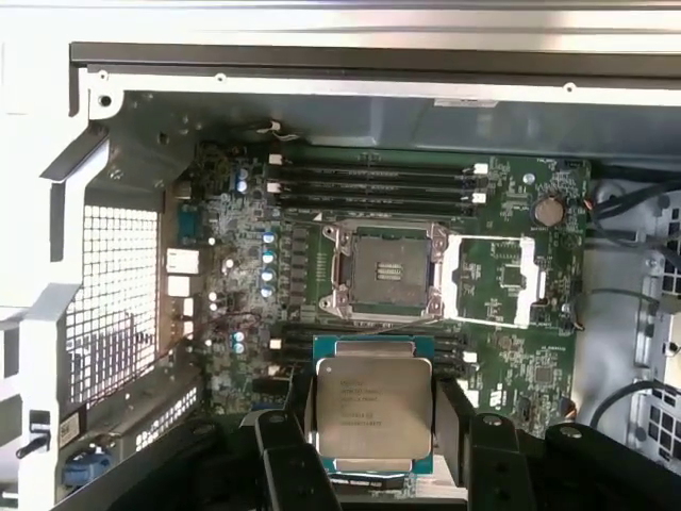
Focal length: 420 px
- Of the cpu at (375, 415) and the green motherboard at (229, 310), which lies nearer to the camera?
= cpu
- Measure how far the cpu at (375, 415) and the spot at pixel (273, 473) are from each other. (Unit: mm) Just the number.
= 75
- Of the spot at pixel (273, 473) and the spot at pixel (401, 46), which lies nearer to the camera?
= spot at pixel (273, 473)
- Which is nearer in depth, the spot at pixel (54, 109) or the spot at pixel (167, 128)?
= spot at pixel (54, 109)
